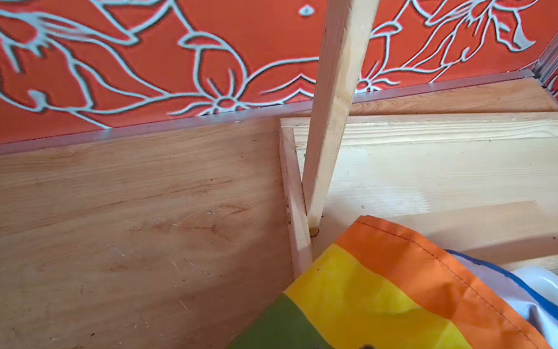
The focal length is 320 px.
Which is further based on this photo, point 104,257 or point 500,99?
point 500,99

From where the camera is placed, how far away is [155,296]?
14.05 inches

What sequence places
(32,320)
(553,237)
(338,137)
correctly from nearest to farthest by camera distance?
(338,137) < (32,320) < (553,237)

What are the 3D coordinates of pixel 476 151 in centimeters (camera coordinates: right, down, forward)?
(31.9, -3.5, 46.5)

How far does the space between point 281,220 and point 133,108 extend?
250mm

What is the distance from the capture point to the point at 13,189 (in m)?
0.420

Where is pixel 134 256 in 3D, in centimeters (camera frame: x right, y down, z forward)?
(-15.1, 8.4, 38.0)

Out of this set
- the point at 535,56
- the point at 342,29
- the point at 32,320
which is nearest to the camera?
the point at 342,29

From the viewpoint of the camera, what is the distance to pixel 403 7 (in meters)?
0.446

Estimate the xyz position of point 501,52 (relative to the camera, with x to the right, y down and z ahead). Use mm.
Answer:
(441, -228, 566)

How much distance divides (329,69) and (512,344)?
22.1cm

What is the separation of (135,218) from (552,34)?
80.0 cm

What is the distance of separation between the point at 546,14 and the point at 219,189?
65.2 centimetres

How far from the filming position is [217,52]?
1.446 ft

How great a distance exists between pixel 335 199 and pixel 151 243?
0.220 m

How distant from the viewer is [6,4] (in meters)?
0.358

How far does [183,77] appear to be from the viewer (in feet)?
1.502

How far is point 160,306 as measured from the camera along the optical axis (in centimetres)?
35.2

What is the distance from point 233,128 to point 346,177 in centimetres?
17.6

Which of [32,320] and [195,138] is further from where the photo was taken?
[195,138]

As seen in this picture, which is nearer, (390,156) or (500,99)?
(390,156)

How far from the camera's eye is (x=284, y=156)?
0.409 metres

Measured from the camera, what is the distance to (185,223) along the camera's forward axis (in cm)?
40.1
